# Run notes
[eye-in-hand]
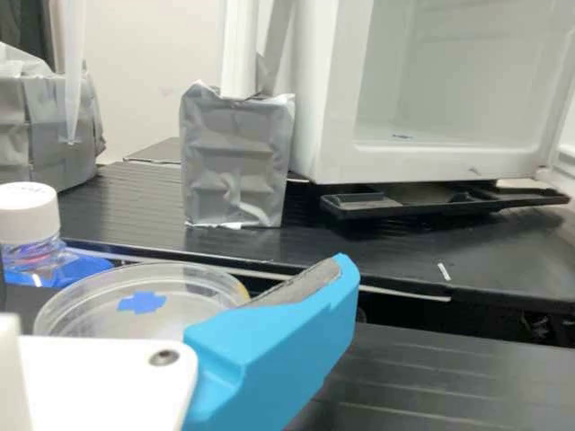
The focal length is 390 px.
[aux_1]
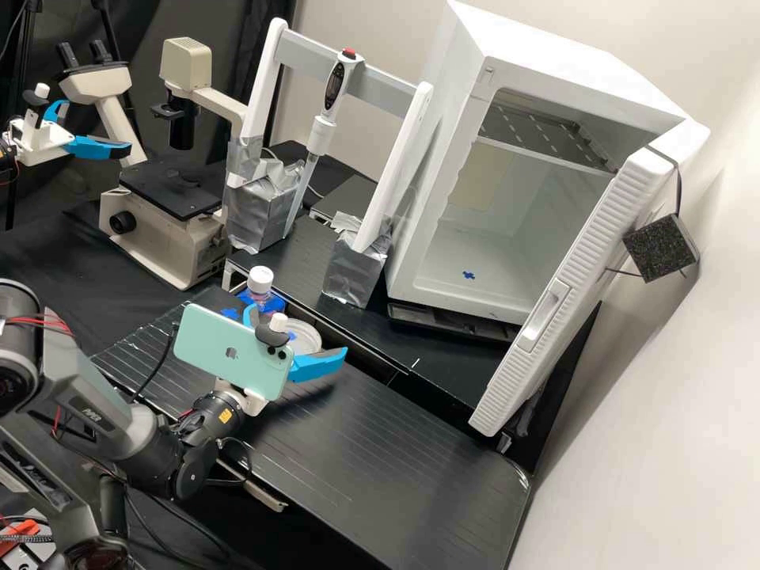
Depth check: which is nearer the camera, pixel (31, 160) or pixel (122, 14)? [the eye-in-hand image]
pixel (31, 160)
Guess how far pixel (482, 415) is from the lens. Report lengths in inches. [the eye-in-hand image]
6.2
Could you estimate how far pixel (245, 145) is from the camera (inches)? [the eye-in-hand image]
13.2
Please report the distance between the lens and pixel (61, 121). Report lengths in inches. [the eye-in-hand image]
15.5
